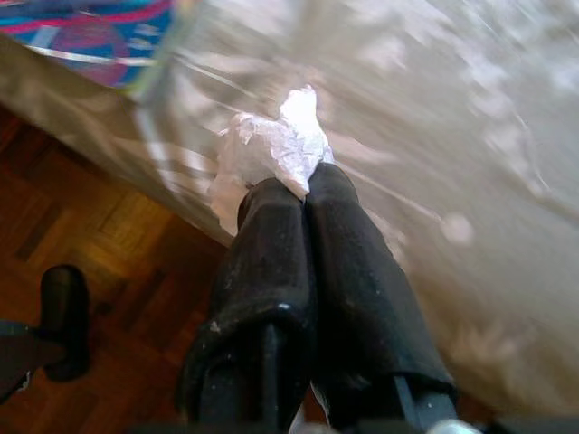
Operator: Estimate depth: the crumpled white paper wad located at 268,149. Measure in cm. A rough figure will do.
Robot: Roughly 8 centimeters.
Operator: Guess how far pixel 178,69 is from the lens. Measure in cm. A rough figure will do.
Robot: Roughly 25 centimeters.
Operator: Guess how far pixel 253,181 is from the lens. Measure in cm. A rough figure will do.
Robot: Roughly 9 centimeters.
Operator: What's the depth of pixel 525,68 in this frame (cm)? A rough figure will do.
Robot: Roughly 27 centimeters.
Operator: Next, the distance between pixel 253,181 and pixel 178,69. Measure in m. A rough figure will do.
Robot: Roughly 0.19 meters.
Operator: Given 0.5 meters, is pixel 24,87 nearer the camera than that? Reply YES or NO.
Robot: YES.
